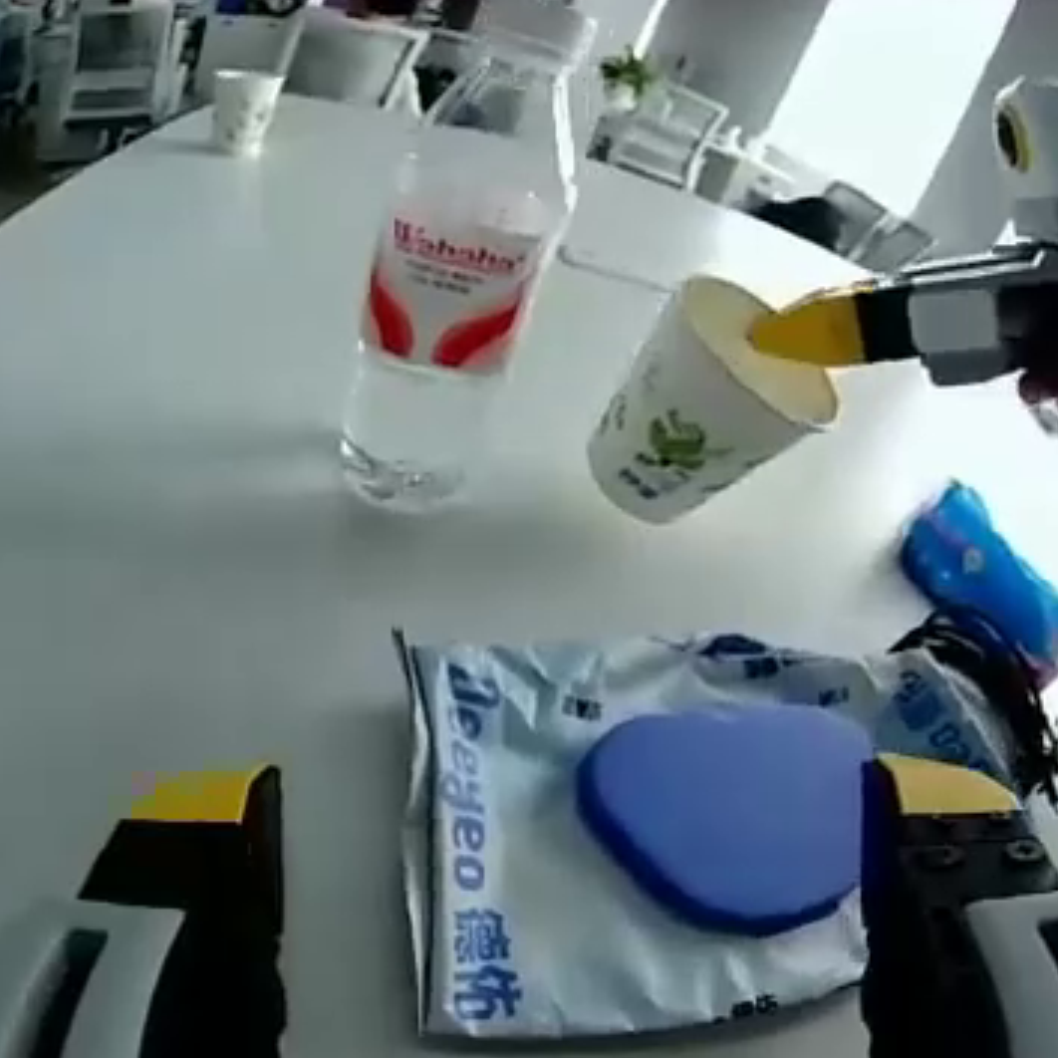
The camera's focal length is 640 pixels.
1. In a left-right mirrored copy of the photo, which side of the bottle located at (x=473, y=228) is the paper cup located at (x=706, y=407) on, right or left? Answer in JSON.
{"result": "left"}
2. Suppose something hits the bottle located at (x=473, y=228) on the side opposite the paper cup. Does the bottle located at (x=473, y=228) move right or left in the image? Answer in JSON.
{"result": "right"}
